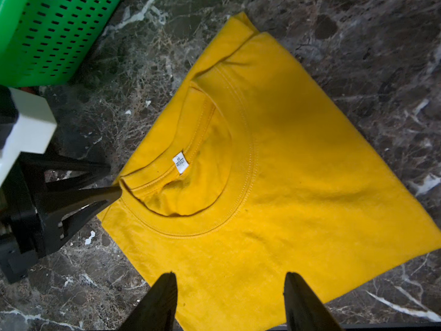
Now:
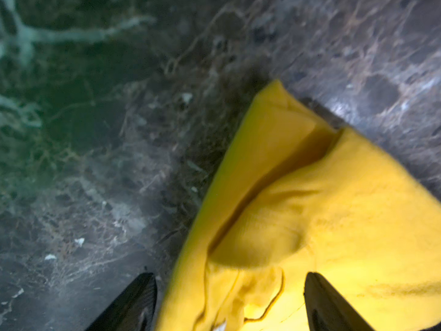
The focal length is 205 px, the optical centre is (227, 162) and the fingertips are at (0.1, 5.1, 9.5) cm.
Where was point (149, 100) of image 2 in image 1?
[212, 16]
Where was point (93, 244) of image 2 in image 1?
[153, 107]
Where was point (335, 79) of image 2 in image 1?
[300, 15]
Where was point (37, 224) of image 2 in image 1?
[134, 84]
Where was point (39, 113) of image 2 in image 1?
[166, 17]
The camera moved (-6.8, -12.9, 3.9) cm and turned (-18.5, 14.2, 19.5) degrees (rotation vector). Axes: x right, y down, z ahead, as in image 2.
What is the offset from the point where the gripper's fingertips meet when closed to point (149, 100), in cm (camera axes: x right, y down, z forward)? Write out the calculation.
Same point in image 1: (212, 16)
Lens distortion: small, but non-square pixels can throw off triangulation
Depth ~ 8.6 cm
Right of the camera ~ -3.2 cm
Down from the camera ~ -2.4 cm
Offset = (right, down, depth) - fingertips = (-3.2, -2.4, 8.6) - (0.1, 5.1, 9.5) = (-3.3, -7.5, -0.9) cm
If I closed now, would that point be between the fingertips? no
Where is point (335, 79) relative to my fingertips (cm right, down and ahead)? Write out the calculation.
Same point in image 1: (300, 15)
Lens distortion: small, but non-square pixels can throw off triangulation
Depth ~ 8.2 cm
Right of the camera ~ 4.3 cm
Down from the camera ~ -3.1 cm
Offset = (right, down, depth) - fingertips = (4.3, -3.1, 8.2) - (0.1, 5.1, 9.5) = (4.2, -8.2, -1.3) cm
If I closed now, would that point be between the fingertips? no
